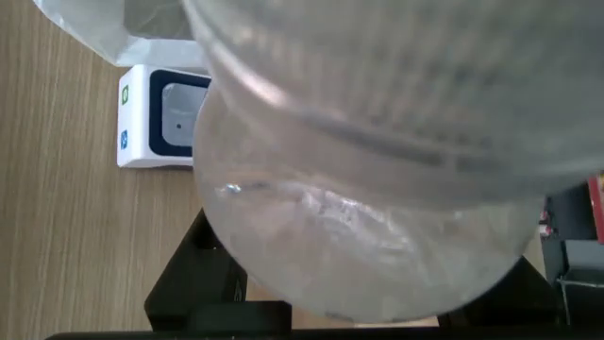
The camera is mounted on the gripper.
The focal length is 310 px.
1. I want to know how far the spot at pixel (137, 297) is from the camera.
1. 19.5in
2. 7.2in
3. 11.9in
3. 11.9in
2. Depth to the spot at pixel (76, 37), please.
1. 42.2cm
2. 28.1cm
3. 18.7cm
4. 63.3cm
2. 28.1cm
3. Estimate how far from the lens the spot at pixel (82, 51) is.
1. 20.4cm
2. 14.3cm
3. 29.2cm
3. 29.2cm
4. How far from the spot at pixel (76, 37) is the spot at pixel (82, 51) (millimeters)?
14mm
